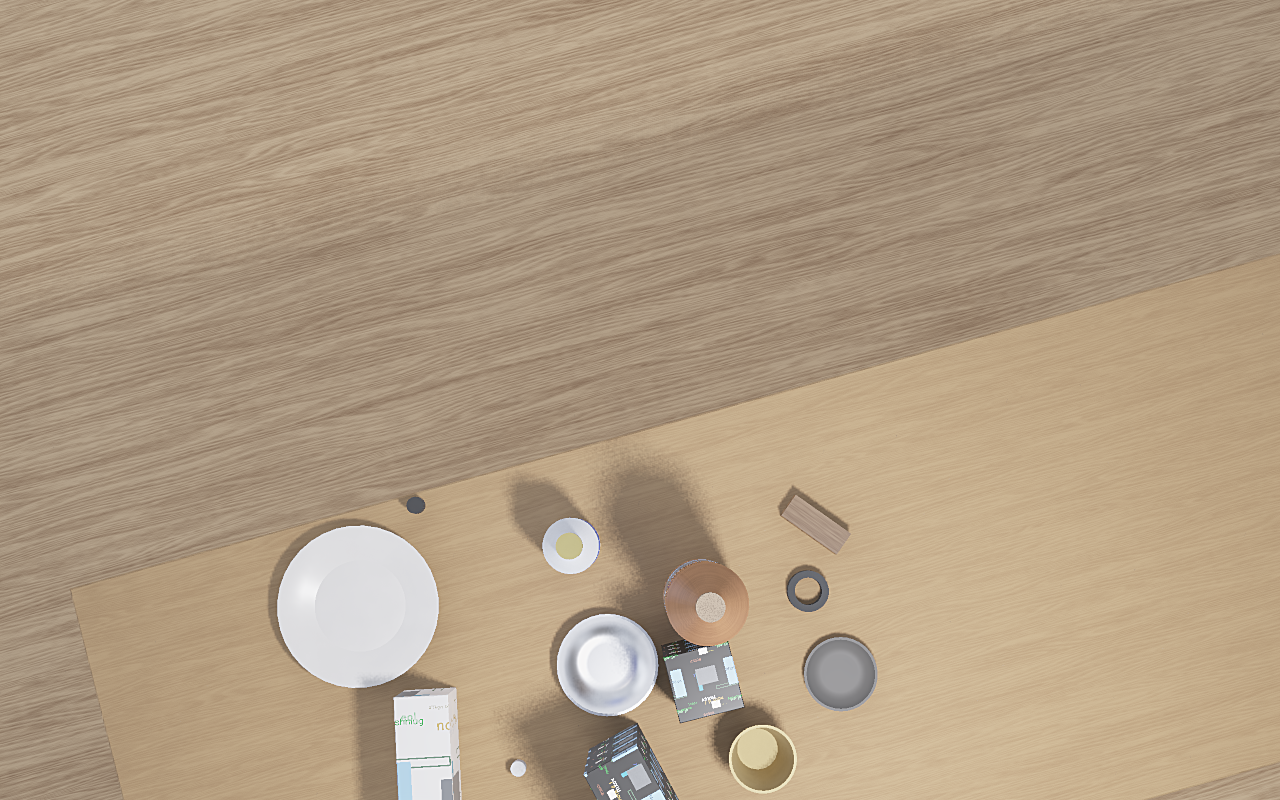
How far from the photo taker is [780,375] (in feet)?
10.162

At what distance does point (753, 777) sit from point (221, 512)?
1341 millimetres

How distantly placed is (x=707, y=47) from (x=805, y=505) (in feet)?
4.160

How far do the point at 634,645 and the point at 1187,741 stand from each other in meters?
0.661

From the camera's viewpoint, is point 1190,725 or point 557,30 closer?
point 1190,725

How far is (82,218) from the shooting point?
3.116 m

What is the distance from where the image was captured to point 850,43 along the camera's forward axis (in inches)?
123.57

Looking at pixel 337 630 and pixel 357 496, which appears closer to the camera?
pixel 337 630

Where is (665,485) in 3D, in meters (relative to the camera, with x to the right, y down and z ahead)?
(0.030, 0.102, 2.139)

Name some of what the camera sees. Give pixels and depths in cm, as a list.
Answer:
- bowl (840,674): 211.9 cm
- cap (415,505): 211.4 cm

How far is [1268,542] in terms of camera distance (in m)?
2.134

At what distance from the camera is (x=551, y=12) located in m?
3.142

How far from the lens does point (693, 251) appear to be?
10.212 ft

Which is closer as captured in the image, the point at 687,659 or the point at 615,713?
the point at 687,659

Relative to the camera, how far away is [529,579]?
213.1 cm

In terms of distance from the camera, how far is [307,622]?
2.118m

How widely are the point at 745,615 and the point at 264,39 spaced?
169.6 centimetres

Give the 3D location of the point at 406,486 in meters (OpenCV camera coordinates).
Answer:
(-0.401, 0.148, 3.083)
